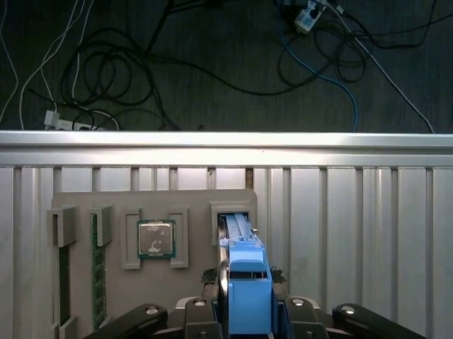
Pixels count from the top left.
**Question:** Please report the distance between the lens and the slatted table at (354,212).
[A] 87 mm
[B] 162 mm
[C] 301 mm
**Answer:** [C]

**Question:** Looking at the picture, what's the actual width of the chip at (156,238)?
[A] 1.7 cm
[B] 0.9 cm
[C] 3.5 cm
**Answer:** [C]

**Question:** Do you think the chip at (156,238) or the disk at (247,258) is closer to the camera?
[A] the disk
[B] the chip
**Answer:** [A]

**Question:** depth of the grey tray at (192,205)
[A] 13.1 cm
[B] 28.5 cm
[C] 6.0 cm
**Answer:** [B]

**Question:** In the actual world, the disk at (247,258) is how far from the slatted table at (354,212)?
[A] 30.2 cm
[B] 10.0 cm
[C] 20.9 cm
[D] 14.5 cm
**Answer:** [C]

